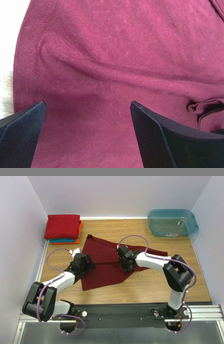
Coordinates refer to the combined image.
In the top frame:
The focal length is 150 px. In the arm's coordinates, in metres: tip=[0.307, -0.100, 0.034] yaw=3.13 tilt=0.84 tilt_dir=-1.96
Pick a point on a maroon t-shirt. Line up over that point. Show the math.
Maroon t-shirt: at (125, 52)
Where the gripper would land: (80, 101)
Gap right in the picture ≈ 0.055 m
Gap up in the picture ≈ 0.055 m
Picture right, in the arm's axes = (cos(yaw), sin(yaw)) = (cos(3.13), sin(3.13)) = (-1.000, 0.012)
Picture up, in the arm's axes = (-sin(yaw), cos(yaw)) = (-0.012, -1.000)
Move = gap right · picture right + gap up · picture up = 0.055 · (-1.000, 0.012) + 0.055 · (-0.012, -1.000) = (-0.056, -0.054) m
Target = tip + move = (0.307, -0.100) + (-0.056, -0.054) = (0.251, -0.154) m
Distance to move = √((-0.056)² + (-0.054)²) = 0.078 m
Lined up before moving (within 0.02 m)? 0.078 ≥ 0.02, so no
